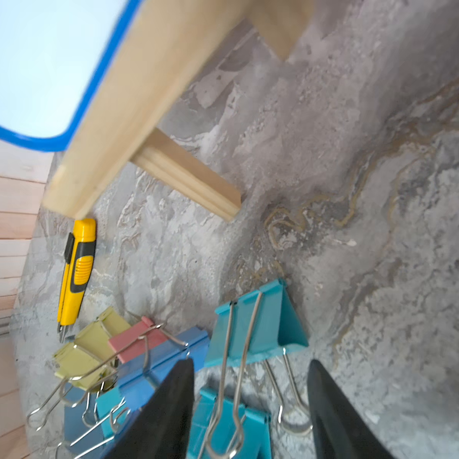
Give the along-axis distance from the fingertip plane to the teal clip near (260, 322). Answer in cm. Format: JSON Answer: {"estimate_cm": 3.4}
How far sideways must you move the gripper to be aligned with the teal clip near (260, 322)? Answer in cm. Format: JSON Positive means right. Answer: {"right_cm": 0.4}
